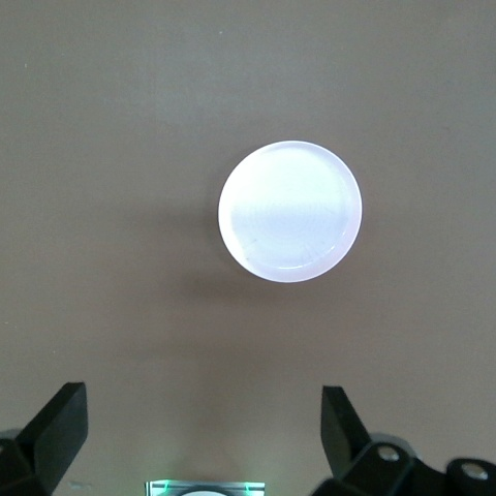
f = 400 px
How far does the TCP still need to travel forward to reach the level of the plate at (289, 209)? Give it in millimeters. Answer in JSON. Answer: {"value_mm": 371}
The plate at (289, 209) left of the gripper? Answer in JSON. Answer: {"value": false}
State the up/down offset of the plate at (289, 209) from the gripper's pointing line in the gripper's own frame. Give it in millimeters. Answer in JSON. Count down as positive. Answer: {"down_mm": -70}
